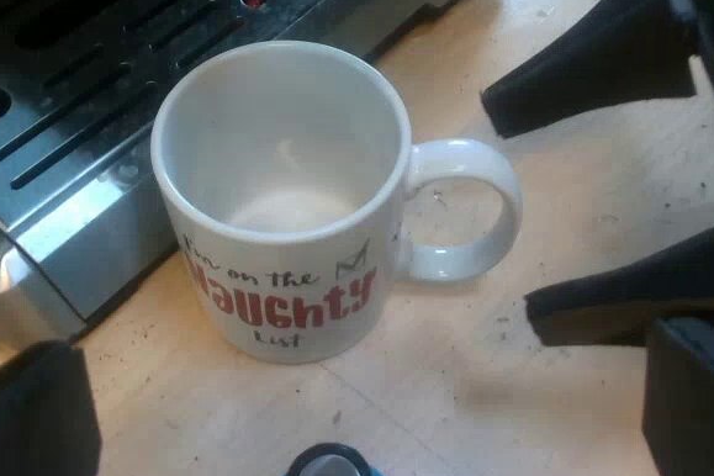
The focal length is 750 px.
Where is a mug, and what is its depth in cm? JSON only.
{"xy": [287, 162], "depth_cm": 30.2}
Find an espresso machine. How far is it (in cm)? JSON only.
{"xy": [82, 1], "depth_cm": 32.2}
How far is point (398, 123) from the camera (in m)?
0.24
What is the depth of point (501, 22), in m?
0.40
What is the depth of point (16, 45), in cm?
30.5
